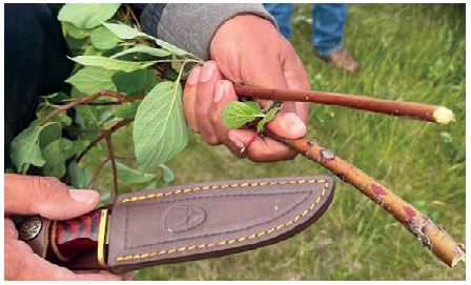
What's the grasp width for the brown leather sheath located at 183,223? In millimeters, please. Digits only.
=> 50
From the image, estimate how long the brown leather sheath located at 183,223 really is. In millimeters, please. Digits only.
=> 221
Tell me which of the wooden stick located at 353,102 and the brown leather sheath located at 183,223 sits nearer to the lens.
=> wooden stick
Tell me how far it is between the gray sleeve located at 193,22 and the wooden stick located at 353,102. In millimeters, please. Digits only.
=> 228
